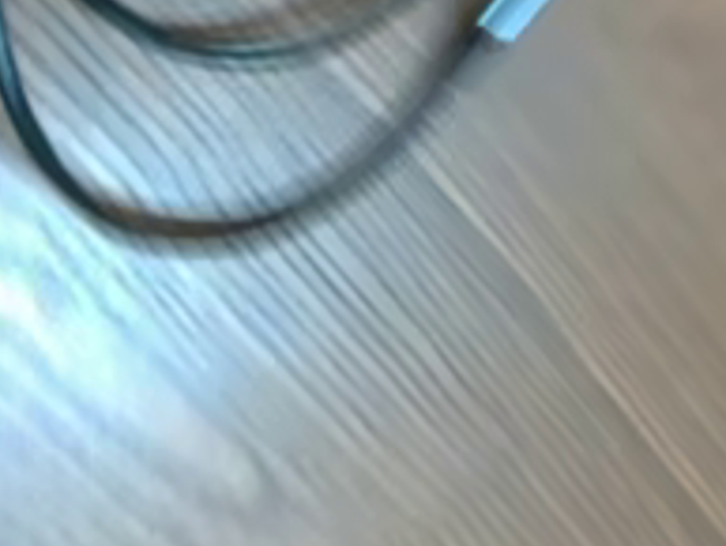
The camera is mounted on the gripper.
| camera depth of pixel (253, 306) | 297 mm |
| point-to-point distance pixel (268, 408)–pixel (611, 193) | 113 mm |
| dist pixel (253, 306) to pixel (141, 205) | 38 mm |
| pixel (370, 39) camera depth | 295 mm |
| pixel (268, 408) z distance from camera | 305 mm |
